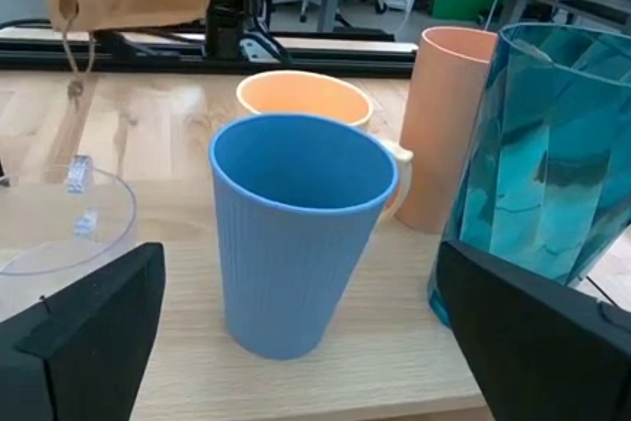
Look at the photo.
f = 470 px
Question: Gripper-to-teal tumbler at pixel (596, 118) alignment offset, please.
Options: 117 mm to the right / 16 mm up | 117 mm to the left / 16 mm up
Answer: 117 mm to the right / 16 mm up

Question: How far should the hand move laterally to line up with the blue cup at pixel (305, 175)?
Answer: 15 mm to the right

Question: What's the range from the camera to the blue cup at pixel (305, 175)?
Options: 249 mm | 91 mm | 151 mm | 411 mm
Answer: 249 mm

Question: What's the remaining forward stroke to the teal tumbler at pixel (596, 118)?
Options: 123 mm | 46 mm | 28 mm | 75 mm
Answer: 75 mm

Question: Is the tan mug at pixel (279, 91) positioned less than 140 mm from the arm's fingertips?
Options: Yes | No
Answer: No

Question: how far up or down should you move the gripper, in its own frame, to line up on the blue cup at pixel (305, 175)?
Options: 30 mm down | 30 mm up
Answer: 30 mm down

